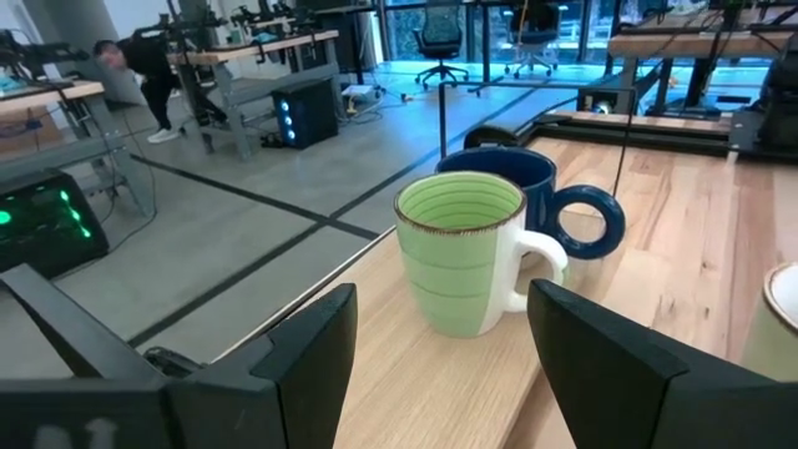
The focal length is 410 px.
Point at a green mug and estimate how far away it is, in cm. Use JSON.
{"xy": [461, 255], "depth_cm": 24.9}
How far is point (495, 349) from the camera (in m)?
0.295
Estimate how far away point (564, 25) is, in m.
4.570
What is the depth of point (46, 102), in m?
2.137
